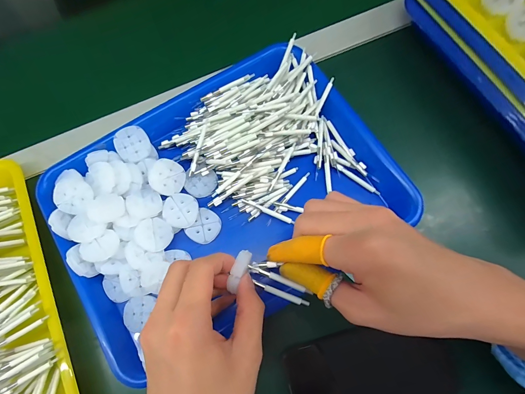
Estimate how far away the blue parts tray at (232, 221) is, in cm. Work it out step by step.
Edges: (76, 290), (367, 126)
Real size ≈ 34.1 cm
Apparent size = √((367 − 76)² + (290 − 126)²) = 334 px
Focal length ≈ 280 px
Distance = focal length × real size / apparent size = 280 × 34.1 / 334 = 28.6 cm
